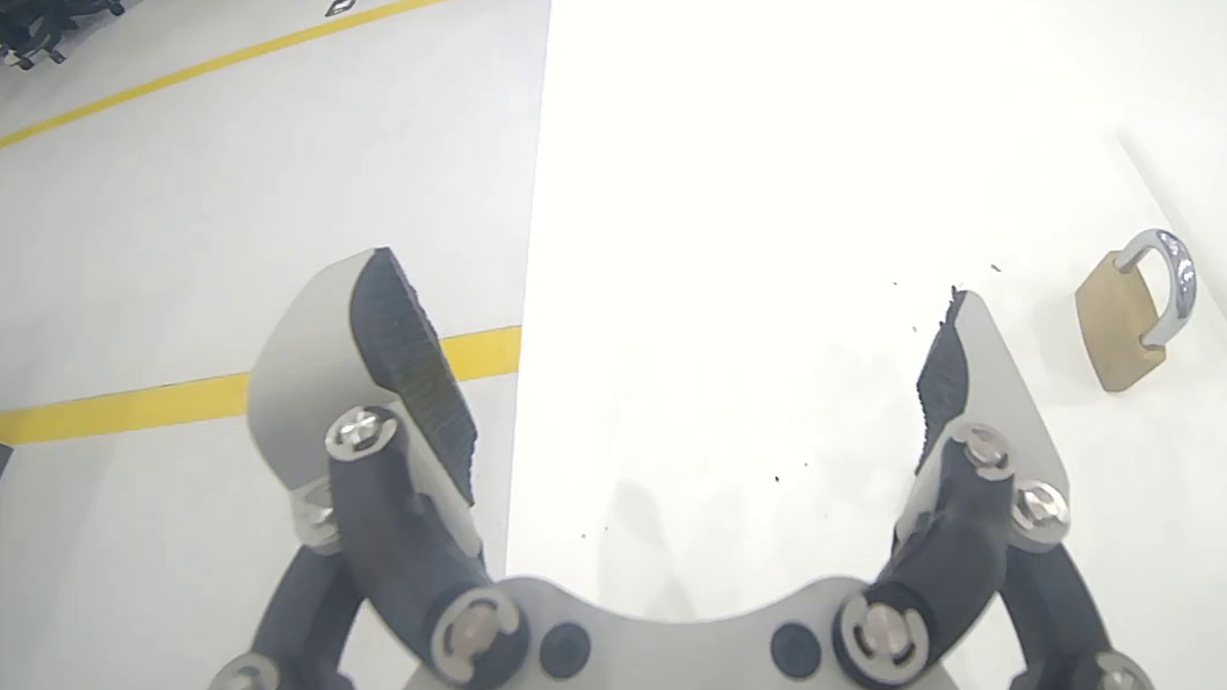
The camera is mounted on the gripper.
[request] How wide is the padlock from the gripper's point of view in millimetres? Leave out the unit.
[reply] 49
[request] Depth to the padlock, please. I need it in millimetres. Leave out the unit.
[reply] 206
